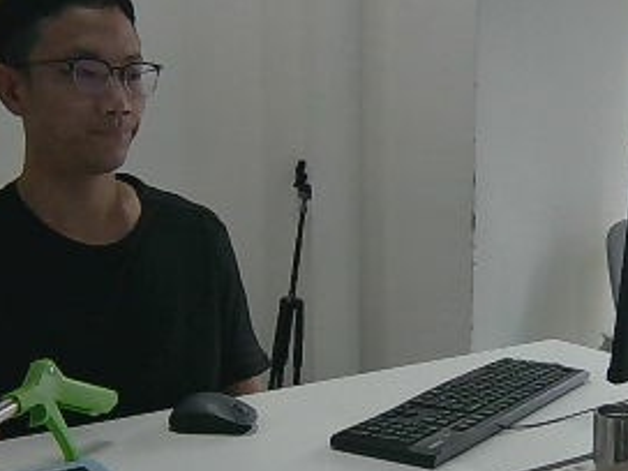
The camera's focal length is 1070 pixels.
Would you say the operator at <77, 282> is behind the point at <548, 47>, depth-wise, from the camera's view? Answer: No.
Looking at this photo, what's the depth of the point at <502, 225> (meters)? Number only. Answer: 2.457
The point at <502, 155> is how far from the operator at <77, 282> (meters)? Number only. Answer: 1.272
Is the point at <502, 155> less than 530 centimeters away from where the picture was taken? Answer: Yes.
